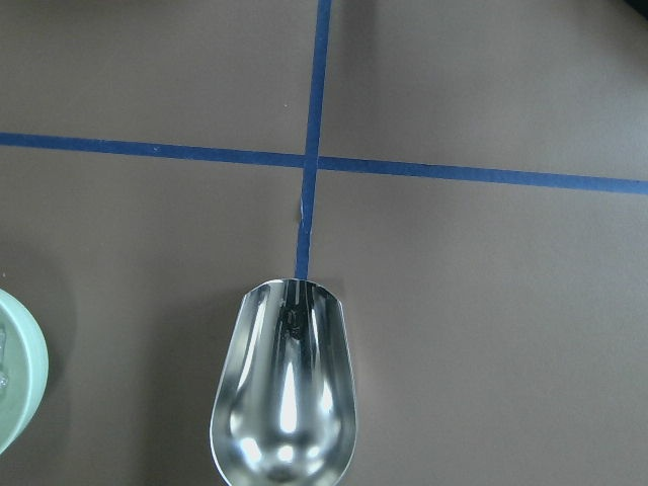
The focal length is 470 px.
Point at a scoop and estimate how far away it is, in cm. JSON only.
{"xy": [281, 429], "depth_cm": 32.1}
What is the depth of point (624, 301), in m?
0.350
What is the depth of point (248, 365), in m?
0.326
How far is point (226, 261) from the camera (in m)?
0.355
